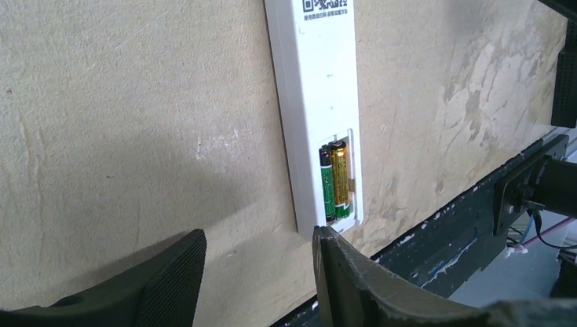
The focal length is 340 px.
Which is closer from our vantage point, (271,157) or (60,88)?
(60,88)

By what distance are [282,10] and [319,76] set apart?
0.030 meters

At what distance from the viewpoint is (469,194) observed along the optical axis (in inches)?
13.07

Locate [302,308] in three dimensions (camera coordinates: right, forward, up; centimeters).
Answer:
(0.9, 21.5, -9.4)

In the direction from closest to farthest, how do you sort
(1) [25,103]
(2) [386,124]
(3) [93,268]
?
1. (1) [25,103]
2. (3) [93,268]
3. (2) [386,124]

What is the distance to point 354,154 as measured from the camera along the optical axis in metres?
0.177

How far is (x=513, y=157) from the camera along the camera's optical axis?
391mm

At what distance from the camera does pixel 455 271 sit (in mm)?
348

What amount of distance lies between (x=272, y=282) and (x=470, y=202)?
0.793 ft

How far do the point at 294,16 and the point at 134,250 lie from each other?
0.373 ft

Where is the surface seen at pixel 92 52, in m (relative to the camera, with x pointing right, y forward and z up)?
(-0.065, 0.111, 0.037)

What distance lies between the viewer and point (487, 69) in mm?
293

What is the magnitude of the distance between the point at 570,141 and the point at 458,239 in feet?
1.087

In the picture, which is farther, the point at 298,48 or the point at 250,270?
the point at 250,270

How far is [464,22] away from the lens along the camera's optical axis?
25.1 cm

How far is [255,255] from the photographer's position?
0.588ft

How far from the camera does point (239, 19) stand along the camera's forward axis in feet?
0.463

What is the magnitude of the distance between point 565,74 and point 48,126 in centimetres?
50.4

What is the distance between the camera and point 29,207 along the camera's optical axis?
0.110 metres

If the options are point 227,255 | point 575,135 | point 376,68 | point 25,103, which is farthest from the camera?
point 575,135

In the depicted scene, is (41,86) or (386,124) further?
(386,124)

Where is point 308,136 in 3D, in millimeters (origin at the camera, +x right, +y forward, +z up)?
(9, 153, 12)

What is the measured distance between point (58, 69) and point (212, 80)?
54 millimetres
